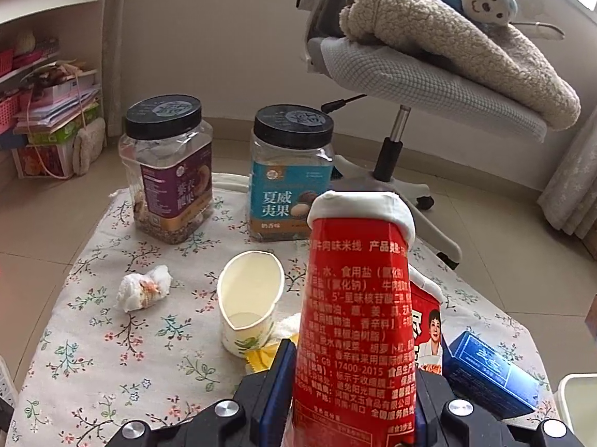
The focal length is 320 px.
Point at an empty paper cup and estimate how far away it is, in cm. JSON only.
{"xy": [248, 306], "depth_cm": 24.6}
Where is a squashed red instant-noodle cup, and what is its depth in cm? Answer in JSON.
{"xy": [356, 342], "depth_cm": 8.3}
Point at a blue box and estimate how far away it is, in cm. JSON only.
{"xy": [490, 378], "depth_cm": 27.0}
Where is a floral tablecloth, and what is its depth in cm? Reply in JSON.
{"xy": [92, 368], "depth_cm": 22.7}
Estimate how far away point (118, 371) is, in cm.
23.6
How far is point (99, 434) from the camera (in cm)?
18.9
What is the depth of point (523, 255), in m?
1.073
